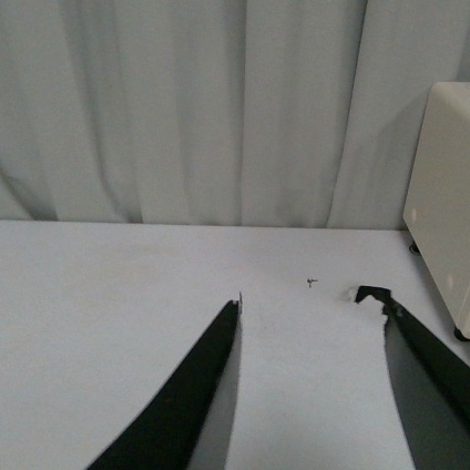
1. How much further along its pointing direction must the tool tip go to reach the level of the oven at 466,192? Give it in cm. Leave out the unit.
28.1
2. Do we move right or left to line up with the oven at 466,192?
right
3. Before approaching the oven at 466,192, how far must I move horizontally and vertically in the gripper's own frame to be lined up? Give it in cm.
right by 17.7, down by 11.8
